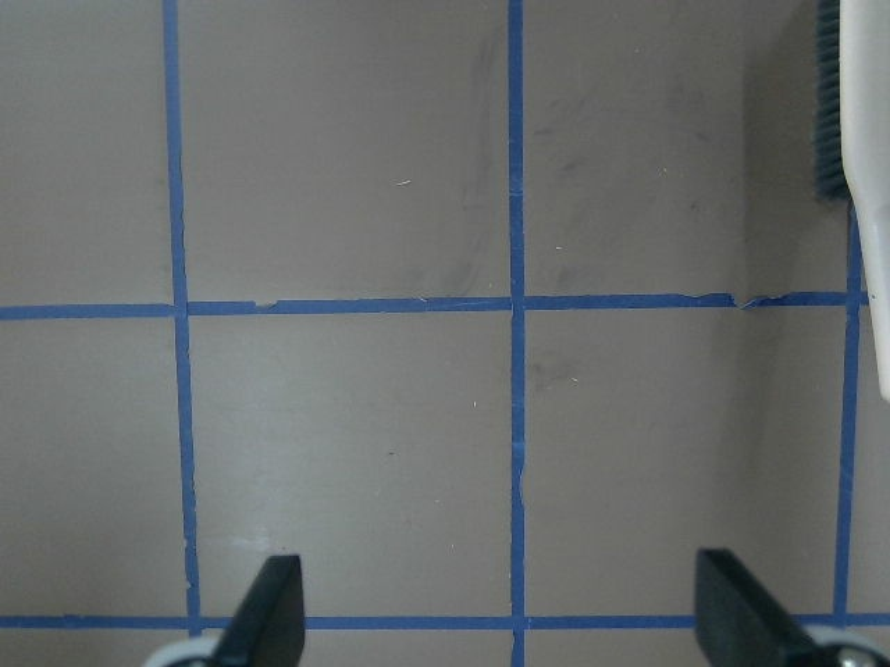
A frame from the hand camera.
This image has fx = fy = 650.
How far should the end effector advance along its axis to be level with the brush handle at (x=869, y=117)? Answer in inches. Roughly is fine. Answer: 10 inches
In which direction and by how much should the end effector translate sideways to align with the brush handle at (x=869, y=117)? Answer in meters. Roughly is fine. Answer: 0.24 meters right
